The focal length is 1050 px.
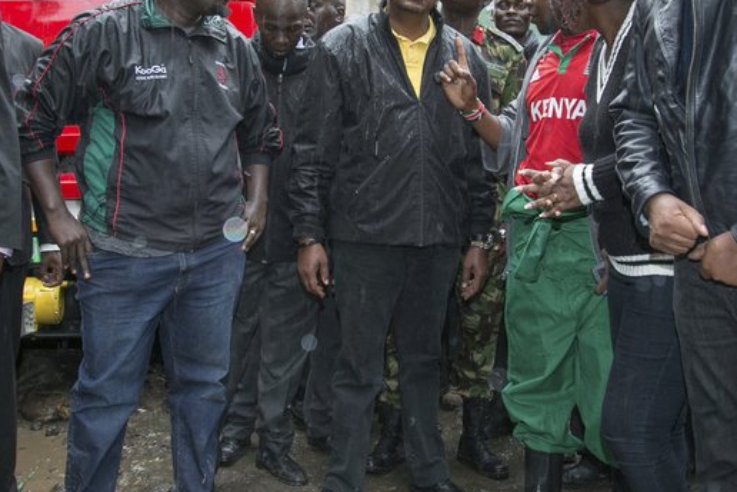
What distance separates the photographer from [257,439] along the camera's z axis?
472 centimetres

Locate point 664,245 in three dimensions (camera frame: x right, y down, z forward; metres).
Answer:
(0.67, 0.00, 2.39)

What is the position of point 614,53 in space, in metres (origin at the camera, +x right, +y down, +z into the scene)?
(0.70, -0.55, 2.96)

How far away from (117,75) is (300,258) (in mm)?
1010

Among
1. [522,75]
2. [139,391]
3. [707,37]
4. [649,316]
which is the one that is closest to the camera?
[707,37]

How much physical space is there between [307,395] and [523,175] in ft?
6.35

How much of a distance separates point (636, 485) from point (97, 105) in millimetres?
2020

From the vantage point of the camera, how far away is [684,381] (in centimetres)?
275

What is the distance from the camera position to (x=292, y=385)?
4565mm

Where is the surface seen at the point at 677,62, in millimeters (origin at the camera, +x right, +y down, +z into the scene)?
(720, -428, 2434)

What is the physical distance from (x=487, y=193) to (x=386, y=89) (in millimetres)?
578

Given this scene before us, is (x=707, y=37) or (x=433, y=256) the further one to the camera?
(x=433, y=256)

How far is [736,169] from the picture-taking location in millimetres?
2306

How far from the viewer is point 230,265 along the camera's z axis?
3.59 metres

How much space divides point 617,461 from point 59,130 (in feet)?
6.56

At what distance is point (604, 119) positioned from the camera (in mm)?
3008

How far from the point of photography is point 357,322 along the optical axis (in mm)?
3831

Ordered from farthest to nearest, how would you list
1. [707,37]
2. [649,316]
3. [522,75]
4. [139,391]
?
[522,75] > [139,391] > [649,316] > [707,37]

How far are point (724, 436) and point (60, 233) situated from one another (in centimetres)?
202

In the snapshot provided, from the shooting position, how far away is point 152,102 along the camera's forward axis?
130 inches

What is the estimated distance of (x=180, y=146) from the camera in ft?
11.0

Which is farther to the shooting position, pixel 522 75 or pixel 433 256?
pixel 522 75

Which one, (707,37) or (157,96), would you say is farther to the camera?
(157,96)
